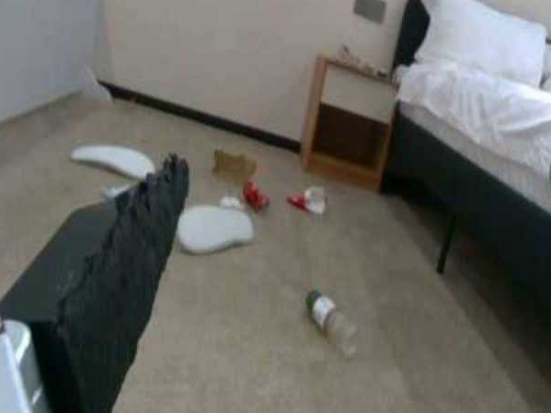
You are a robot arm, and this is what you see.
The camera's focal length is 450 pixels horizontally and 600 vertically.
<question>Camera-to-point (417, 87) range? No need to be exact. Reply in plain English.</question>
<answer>Point (417, 87) sits 7 feet from the camera.</answer>
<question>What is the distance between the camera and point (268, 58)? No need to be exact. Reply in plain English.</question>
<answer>The camera's distance to point (268, 58) comes out to 8 feet.</answer>
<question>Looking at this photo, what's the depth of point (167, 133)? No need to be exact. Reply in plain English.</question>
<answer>The depth at point (167, 133) is 7 feet.</answer>
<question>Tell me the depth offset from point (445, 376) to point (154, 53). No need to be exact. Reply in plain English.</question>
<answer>From the viewpoint, point (154, 53) is farther than point (445, 376) by approximately 5 feet.</answer>
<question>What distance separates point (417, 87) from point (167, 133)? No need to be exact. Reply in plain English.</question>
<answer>Point (167, 133) lies at a distance from point (417, 87) of about 4 feet.</answer>
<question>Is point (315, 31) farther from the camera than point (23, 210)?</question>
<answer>yes</answer>
